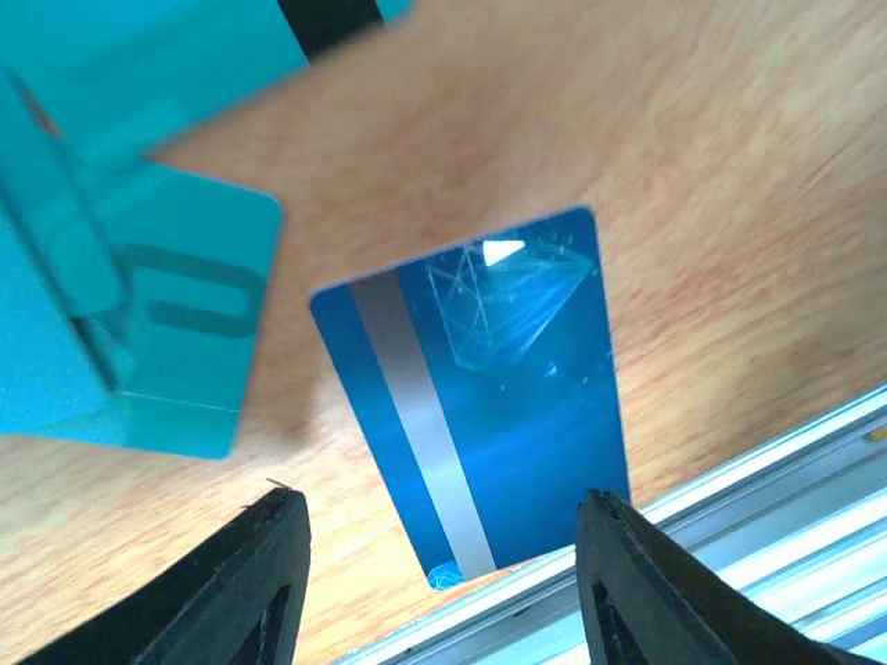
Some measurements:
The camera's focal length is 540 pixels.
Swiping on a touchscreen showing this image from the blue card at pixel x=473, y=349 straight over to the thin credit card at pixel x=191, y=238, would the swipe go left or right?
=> left
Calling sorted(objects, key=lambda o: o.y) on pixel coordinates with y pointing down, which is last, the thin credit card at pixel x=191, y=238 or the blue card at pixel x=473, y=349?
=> the blue card
